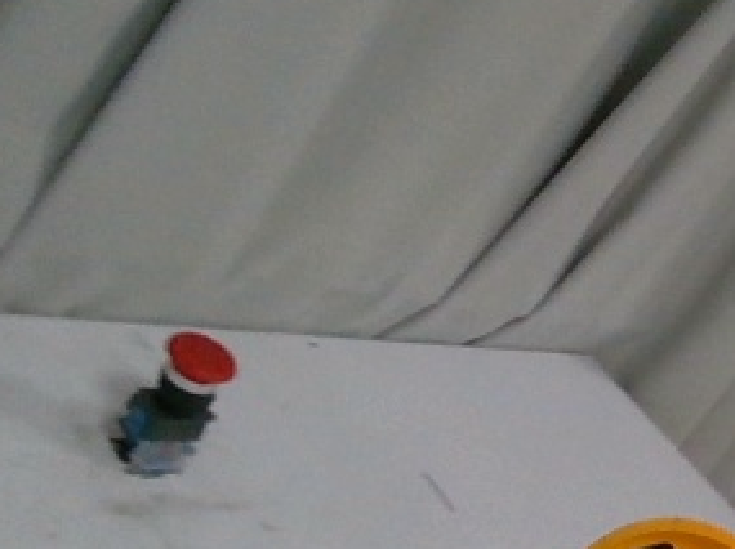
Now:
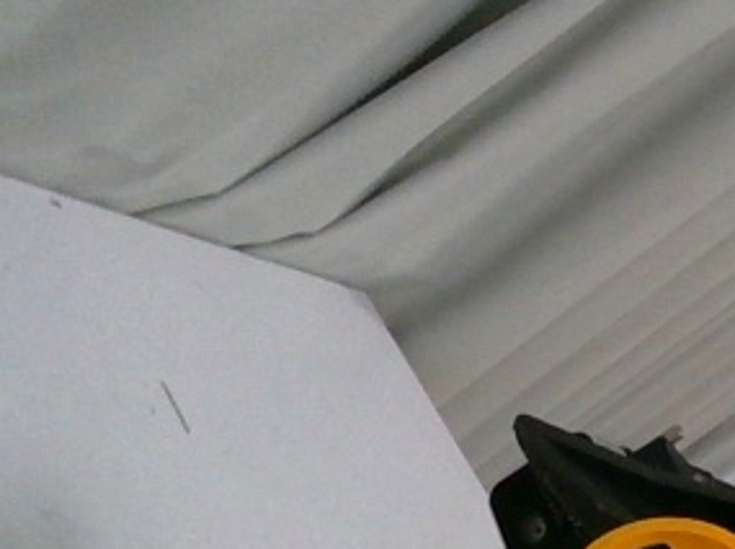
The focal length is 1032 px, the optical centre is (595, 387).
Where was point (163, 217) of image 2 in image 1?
[399, 334]
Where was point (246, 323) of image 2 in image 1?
[487, 407]
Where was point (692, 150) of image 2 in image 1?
out of view
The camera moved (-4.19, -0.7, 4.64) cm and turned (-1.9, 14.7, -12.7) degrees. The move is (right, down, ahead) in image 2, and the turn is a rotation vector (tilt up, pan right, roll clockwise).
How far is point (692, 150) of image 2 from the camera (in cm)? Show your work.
Same point in image 1: out of view, so can't triangulate
Depth: about 95.8 cm
